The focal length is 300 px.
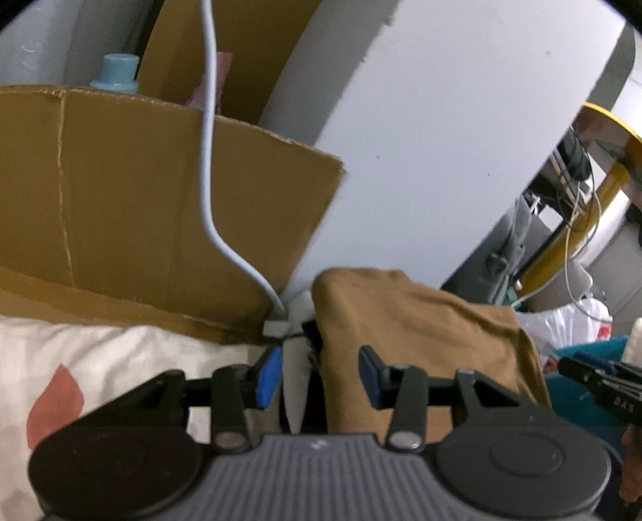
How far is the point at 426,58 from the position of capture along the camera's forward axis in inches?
6.56

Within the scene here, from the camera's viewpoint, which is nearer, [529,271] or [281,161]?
[281,161]

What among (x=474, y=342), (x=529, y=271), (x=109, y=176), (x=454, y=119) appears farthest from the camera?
(x=529, y=271)

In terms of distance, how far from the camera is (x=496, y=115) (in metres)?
0.208

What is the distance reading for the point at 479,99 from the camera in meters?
0.196

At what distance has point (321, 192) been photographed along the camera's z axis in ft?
0.748

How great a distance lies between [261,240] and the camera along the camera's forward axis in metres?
0.255

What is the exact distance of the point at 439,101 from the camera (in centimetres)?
19.4

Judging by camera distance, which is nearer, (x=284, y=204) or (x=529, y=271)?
(x=284, y=204)

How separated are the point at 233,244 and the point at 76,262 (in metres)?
0.188

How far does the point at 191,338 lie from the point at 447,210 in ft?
0.963

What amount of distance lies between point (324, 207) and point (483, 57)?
19.8 centimetres

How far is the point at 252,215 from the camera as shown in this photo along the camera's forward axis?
9.26 inches

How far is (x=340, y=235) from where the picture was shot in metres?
0.275

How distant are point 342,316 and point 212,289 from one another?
0.145 metres

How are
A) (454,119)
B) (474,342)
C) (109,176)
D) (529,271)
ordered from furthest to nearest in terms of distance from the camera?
(529,271), (474,342), (454,119), (109,176)

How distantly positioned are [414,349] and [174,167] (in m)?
0.249

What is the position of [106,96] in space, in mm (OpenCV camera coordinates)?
(-160, -135, 141)

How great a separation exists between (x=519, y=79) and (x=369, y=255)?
0.810ft

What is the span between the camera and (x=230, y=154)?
0.195m

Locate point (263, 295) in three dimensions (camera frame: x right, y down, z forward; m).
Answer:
(-0.062, 0.020, 0.310)

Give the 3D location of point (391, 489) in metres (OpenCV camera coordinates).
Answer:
(0.013, 0.040, 0.043)

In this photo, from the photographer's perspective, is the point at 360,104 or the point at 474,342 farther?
the point at 474,342
